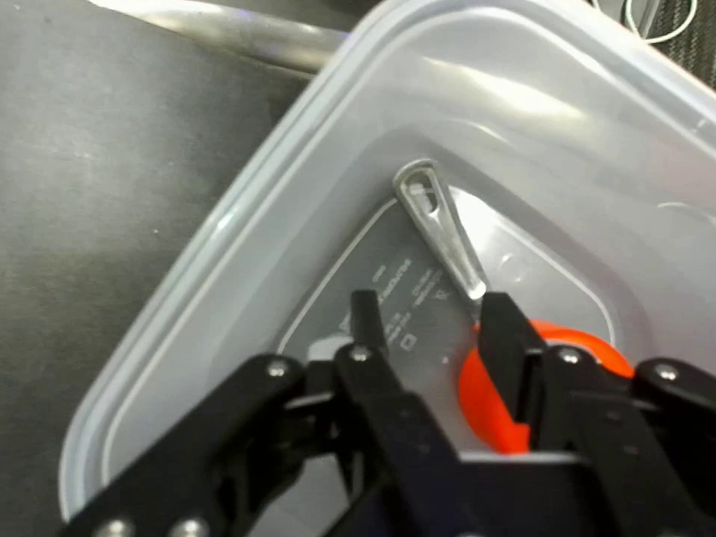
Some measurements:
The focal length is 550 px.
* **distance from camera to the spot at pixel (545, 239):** 21.6 cm
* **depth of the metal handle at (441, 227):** 20.9 cm
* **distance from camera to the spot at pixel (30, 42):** 20.6 cm
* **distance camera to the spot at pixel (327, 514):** 21.8 cm
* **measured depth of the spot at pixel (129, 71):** 20.8 cm
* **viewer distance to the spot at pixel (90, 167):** 20.9 cm
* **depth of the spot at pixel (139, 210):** 21.0 cm
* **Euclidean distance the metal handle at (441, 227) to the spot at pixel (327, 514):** 12.2 cm
